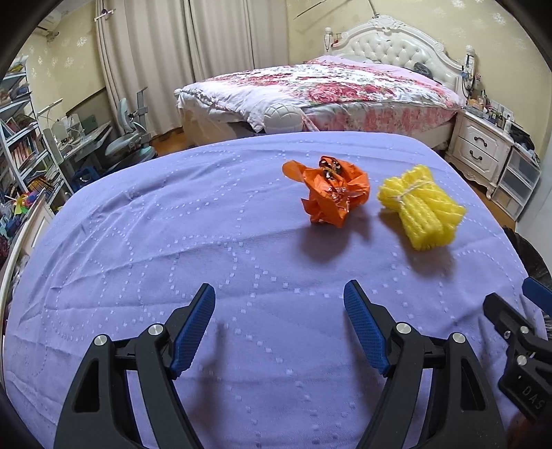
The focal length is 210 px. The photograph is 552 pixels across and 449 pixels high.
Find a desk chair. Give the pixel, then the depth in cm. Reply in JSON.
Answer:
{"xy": [128, 137], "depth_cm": 154.1}

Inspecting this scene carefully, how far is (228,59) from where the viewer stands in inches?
78.07

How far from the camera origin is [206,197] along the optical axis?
21.5 cm

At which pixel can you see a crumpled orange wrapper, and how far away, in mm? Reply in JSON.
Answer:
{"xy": [331, 193], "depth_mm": 140}

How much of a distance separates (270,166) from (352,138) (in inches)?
5.72

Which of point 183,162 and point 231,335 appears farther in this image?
point 183,162

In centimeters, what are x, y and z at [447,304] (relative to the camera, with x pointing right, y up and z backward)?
(12.2, -5.2, -11.0)

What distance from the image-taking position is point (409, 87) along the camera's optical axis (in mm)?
832

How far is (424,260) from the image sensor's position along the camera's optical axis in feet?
0.451

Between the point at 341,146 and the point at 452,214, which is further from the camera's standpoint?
the point at 341,146

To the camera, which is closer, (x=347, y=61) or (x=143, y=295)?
(x=143, y=295)

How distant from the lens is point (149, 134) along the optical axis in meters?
1.747

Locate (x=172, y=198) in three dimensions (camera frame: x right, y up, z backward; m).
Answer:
(-0.124, 0.039, -0.222)

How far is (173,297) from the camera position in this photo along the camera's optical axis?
13.8 centimetres

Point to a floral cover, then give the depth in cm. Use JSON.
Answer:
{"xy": [327, 86], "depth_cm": 58.4}

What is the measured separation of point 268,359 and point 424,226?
133 mm

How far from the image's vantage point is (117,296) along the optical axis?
13.8 centimetres

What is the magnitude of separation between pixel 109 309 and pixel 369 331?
192mm

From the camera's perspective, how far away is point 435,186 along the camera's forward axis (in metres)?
0.129

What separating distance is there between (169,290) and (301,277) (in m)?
0.100

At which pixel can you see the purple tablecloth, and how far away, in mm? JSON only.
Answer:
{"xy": [206, 241], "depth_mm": 172}
